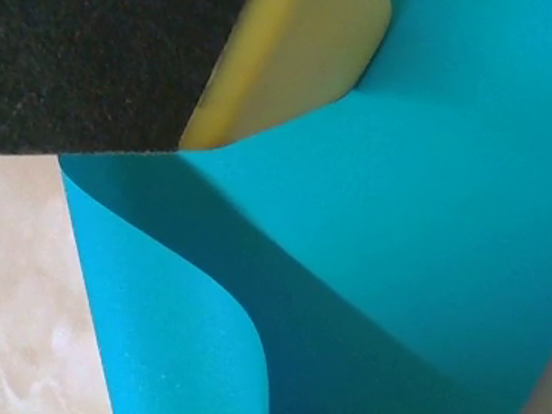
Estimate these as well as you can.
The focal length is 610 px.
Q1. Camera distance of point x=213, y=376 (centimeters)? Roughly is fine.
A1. About 11 centimeters.

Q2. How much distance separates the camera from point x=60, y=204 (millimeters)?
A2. About 136 millimeters.

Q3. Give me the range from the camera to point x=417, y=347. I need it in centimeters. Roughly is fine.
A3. About 9 centimeters.

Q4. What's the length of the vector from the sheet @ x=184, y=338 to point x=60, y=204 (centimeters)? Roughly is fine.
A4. About 5 centimeters.

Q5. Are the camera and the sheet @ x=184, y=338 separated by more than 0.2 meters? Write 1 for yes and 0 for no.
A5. 0

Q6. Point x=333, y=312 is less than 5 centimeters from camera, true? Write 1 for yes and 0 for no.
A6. 0

